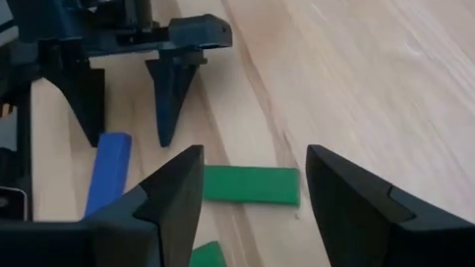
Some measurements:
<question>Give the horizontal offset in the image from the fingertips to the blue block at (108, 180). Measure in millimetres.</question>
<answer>103 millimetres left.</answer>
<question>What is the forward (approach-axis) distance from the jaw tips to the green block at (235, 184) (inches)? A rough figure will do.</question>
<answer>About 4 inches.</answer>
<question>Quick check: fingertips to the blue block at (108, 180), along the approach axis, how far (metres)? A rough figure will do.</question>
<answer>About 0.12 metres.</answer>
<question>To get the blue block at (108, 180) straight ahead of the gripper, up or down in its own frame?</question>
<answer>Down.</answer>
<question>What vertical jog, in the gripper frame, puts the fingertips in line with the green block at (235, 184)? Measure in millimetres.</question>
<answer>76 millimetres down.</answer>
